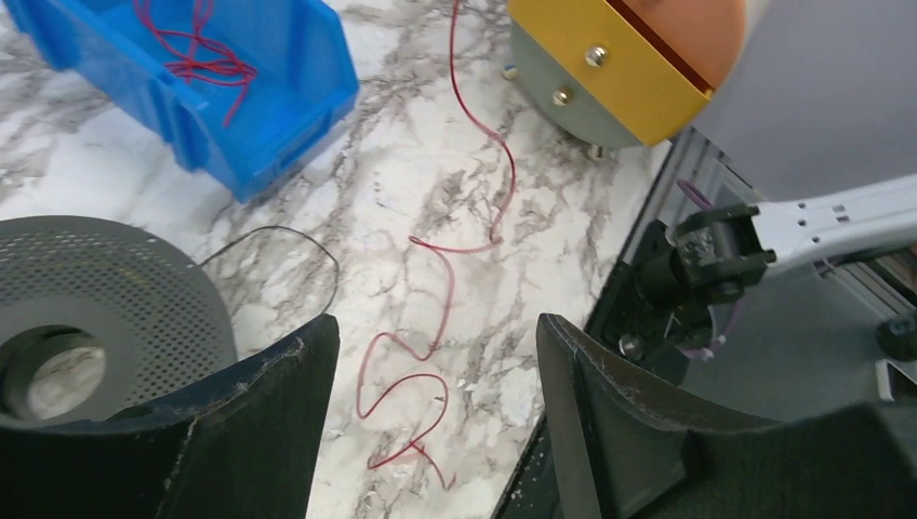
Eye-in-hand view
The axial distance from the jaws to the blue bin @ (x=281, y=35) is 36 cm.
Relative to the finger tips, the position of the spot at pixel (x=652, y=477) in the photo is lower.
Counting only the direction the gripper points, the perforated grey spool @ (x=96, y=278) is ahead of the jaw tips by 10 cm.
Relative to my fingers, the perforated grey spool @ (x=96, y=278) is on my left.
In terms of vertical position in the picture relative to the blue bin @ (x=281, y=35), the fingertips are further down.
